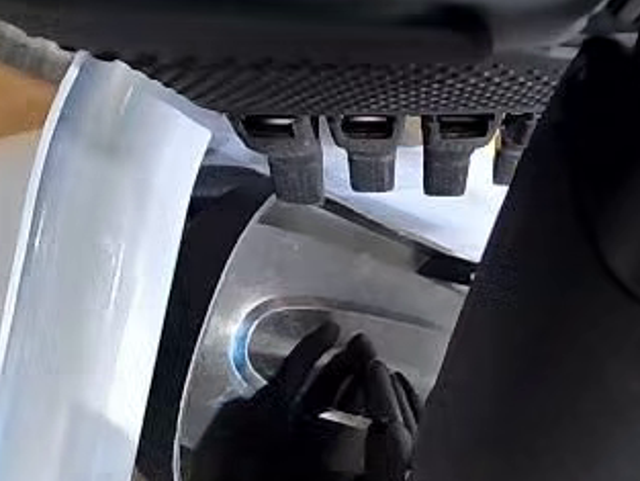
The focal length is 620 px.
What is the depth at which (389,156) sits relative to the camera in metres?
0.152

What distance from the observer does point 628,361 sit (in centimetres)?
6.9

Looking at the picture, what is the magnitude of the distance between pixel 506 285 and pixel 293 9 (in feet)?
0.140

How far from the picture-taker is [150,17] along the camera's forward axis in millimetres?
66

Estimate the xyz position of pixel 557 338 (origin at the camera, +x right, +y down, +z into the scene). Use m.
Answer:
(0.029, 0.012, 0.073)

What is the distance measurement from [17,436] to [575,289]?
0.152 m

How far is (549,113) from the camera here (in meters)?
0.068

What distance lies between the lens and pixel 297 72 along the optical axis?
0.081 m

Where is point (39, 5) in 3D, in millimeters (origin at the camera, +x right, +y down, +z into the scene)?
(-27, -23, 65)

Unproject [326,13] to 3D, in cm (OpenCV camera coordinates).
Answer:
(0.1, -2.2, 6.2)

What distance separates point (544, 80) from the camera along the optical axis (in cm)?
7.9

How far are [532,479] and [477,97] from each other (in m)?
0.054

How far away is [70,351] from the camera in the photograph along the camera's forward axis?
6.66 inches

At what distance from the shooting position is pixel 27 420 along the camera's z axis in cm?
17.0

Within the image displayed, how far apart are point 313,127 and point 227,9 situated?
0.225 ft

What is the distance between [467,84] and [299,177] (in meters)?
0.076

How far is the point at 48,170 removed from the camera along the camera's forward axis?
163 millimetres
